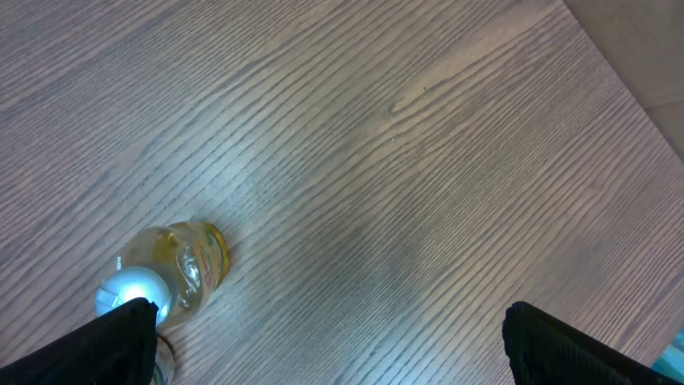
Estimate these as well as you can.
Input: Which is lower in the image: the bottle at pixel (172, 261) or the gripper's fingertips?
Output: The gripper's fingertips
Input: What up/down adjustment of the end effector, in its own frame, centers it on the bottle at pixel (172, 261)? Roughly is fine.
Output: Down: 4 cm
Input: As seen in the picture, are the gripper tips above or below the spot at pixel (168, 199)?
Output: Below
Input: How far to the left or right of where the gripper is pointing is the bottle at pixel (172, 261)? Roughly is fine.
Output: Left: 9 cm
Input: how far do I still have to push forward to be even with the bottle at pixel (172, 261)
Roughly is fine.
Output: 8 cm
